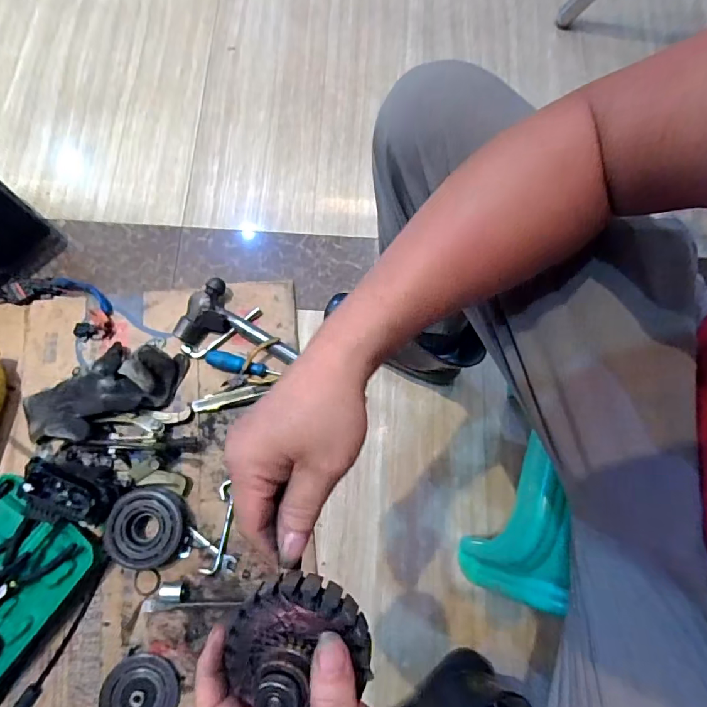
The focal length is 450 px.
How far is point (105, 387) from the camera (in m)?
0.692
